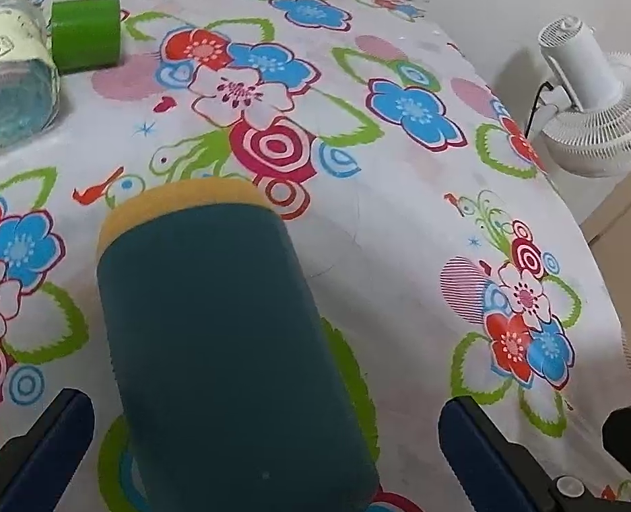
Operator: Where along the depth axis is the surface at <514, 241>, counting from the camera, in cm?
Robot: 24.0
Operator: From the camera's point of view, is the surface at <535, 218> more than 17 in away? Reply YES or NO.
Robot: NO
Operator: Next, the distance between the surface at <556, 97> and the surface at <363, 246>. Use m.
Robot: 0.622
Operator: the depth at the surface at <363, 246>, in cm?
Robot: 20.2
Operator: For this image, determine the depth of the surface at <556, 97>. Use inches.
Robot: 23.4
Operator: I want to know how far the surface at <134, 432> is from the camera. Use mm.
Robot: 94
